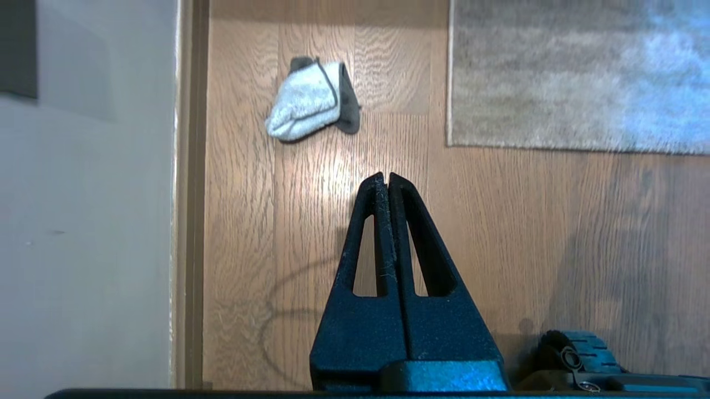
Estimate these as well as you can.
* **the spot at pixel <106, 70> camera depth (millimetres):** 373
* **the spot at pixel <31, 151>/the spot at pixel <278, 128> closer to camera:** spot at pixel <31, 151>
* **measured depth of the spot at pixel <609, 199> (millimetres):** 599
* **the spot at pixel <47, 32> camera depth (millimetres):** 301
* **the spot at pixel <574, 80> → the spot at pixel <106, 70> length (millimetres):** 651
